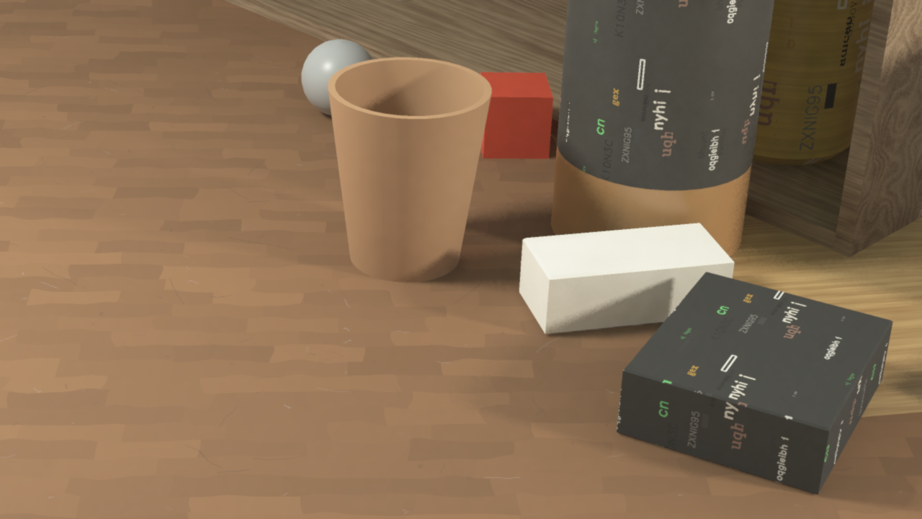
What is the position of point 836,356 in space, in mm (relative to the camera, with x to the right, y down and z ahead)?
(140, 36, 619)

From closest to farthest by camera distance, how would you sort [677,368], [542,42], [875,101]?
[677,368] → [875,101] → [542,42]

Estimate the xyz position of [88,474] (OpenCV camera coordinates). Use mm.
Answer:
(-130, 75, 581)

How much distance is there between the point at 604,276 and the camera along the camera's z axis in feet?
2.210

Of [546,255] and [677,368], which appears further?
[546,255]

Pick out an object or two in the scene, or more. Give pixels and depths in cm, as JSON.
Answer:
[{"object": "block", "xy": [518, 116], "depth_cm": 82.4}, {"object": "box", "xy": [755, 380], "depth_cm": 60.1}]

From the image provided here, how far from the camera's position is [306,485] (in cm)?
58.1

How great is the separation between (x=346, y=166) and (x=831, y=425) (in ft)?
0.768

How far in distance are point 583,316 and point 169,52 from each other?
1.209ft

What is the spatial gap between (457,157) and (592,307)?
83 mm

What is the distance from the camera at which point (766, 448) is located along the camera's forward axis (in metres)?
0.590

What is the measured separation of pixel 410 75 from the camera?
2.392ft

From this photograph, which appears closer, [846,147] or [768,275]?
[768,275]

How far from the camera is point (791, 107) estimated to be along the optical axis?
79.9cm

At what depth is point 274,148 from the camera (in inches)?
32.78

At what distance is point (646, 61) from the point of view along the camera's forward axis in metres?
0.689

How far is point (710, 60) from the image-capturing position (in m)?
0.689

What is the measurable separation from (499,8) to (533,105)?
20.1cm
